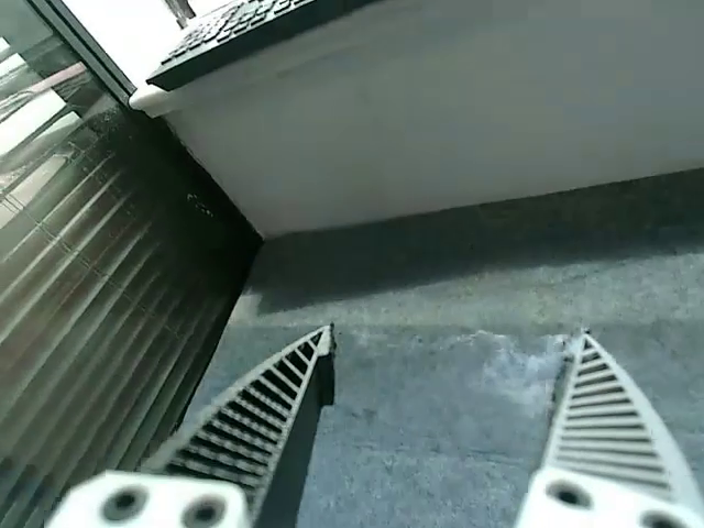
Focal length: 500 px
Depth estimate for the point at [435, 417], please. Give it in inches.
16.8 in

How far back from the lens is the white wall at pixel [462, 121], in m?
0.481 m

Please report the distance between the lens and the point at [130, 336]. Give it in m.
0.525 m

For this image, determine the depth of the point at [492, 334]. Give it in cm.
45.4 cm

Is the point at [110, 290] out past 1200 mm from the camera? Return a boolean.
false

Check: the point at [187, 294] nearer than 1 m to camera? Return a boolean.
true

